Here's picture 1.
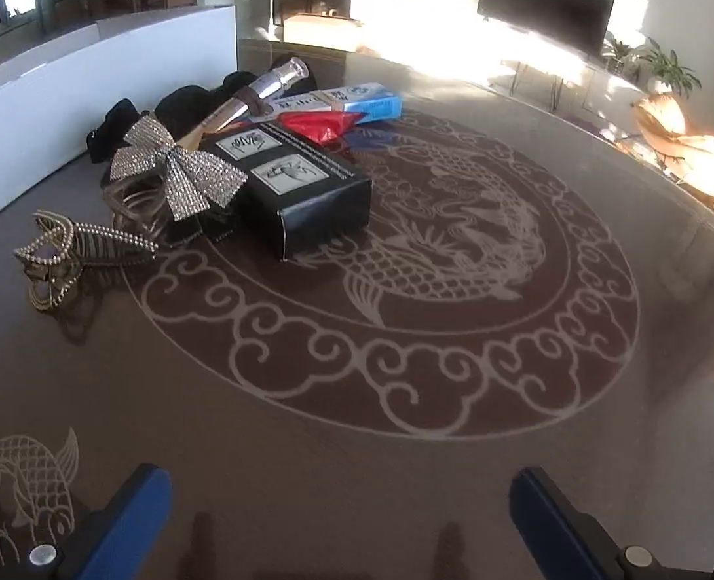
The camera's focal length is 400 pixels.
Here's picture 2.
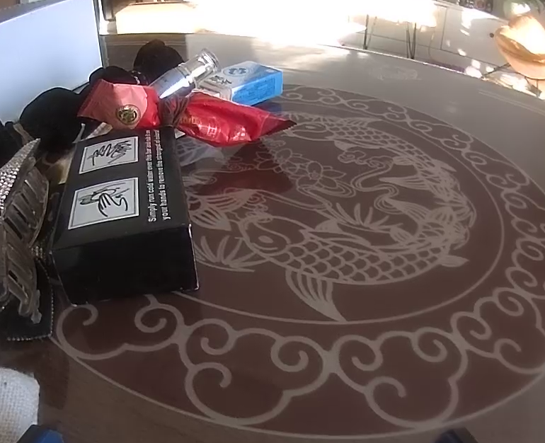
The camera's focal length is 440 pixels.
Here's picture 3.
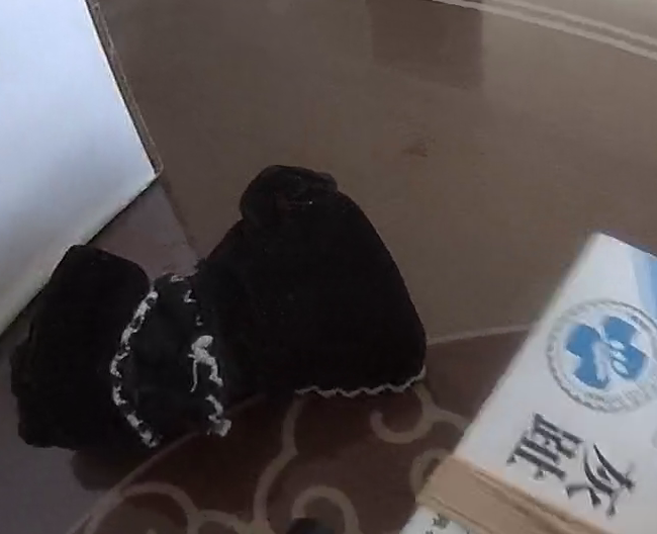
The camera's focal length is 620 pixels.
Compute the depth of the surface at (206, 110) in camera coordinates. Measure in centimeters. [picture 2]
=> Approximately 25.8 centimeters
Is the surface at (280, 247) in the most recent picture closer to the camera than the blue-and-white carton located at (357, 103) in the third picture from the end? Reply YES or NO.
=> YES
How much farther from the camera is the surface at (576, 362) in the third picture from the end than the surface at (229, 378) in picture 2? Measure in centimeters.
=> 3.5 centimeters
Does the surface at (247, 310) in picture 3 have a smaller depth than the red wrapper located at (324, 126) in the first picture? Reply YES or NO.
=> YES
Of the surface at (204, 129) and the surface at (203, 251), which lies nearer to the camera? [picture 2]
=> The surface at (203, 251)
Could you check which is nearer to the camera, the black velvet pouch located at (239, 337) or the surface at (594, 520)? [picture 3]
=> The surface at (594, 520)
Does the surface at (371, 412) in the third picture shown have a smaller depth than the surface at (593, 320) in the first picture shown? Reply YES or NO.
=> YES
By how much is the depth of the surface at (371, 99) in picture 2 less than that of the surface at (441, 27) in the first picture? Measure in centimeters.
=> 202.2 centimeters
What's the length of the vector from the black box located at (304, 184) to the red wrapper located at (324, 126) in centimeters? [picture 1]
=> Approximately 11.1 centimeters
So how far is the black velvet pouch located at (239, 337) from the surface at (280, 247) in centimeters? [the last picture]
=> Approximately 2.0 centimeters
